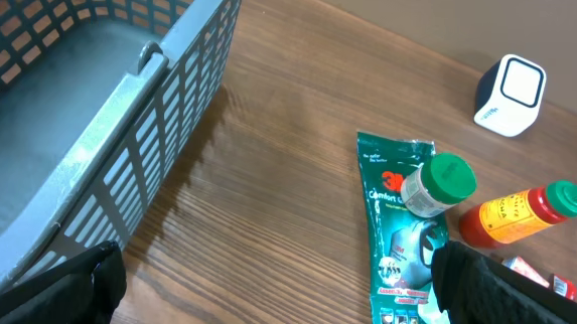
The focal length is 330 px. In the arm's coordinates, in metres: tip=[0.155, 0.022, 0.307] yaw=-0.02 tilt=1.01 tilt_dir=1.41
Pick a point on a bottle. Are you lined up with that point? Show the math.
Bottle: at (507, 218)
Where the gripper would land if lowered vertically: (218, 315)
Gap right in the image ≈ 0.349 m
Gap up in the image ≈ 0.110 m
Image right, in the arm's axes = (cos(yaw), sin(yaw)) = (cos(-0.02), sin(-0.02)) = (1.000, -0.020)
Image up, in the arm's axes = (-sin(yaw), cos(yaw)) = (0.020, 1.000)
Move = gap right * image right + gap up * image up = 0.349 * (1.000, -0.020) + 0.110 * (0.020, 1.000) = (0.351, 0.103) m
Goal = tip + move = (0.155, 0.022) + (0.351, 0.103) = (0.506, 0.125) m
Length of the move = sqrt(0.351^2 + 0.103^2) = 0.366 m
Lined up (within 0.02 m)? 0.366 >= 0.02, so no
